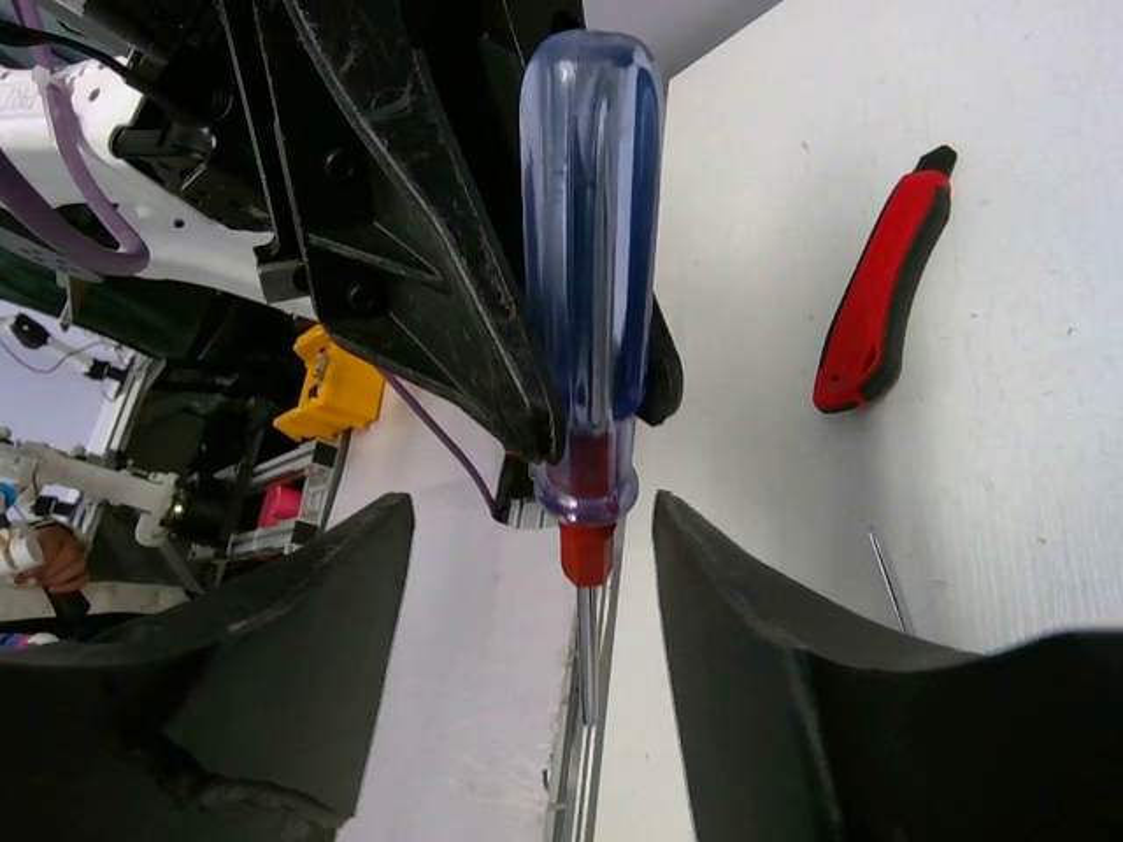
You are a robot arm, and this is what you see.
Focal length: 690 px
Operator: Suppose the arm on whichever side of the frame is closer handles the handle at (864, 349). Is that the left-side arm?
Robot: No.
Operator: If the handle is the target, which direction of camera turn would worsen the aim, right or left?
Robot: Left.
